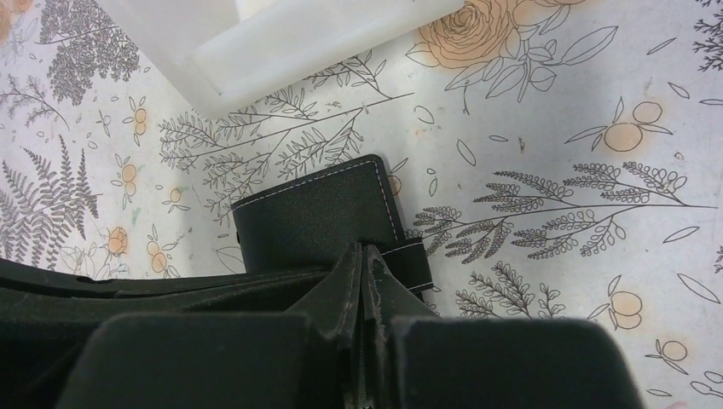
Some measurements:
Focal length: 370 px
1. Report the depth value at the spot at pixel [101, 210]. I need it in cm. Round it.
24 cm.
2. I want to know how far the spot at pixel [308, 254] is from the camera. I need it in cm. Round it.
16 cm.
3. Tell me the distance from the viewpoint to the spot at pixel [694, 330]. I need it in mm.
123 mm.
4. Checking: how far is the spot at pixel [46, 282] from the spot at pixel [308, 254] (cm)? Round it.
9 cm.
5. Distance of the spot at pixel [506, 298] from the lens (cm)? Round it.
15 cm.
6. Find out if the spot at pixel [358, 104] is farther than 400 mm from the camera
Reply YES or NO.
NO.
